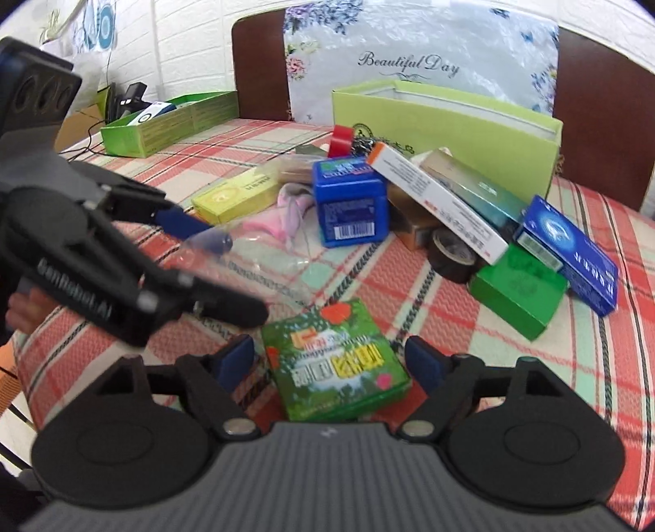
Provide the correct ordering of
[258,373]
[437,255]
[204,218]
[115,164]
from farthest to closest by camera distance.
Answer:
[115,164]
[204,218]
[437,255]
[258,373]

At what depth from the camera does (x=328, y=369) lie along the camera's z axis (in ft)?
0.460

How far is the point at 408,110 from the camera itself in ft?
0.964

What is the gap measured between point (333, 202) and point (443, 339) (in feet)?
0.400

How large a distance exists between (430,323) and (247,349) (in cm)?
11.5

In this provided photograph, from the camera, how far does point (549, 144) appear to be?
209 mm

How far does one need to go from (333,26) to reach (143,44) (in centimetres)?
76.9

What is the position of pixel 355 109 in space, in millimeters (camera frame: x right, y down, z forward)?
(34, -192, 340)

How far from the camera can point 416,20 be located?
1.142 feet

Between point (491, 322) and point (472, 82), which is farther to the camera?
point (472, 82)

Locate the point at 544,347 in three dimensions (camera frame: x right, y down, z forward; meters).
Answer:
(0.144, 0.055, 0.159)

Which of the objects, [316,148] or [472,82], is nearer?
[316,148]

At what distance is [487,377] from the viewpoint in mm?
78

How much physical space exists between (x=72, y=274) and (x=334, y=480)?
10.2cm

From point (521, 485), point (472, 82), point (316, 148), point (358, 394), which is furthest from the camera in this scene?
point (472, 82)

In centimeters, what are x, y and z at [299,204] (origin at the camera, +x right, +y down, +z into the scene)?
(-2.6, -5.8, 28.4)

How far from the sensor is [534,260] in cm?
19.5

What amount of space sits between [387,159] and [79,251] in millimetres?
189

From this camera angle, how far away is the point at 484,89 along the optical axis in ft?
1.196

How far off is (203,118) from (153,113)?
0.115 meters

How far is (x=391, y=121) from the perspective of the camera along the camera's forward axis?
0.318 metres

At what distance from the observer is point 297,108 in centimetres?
56.4

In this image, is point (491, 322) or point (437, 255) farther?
point (437, 255)
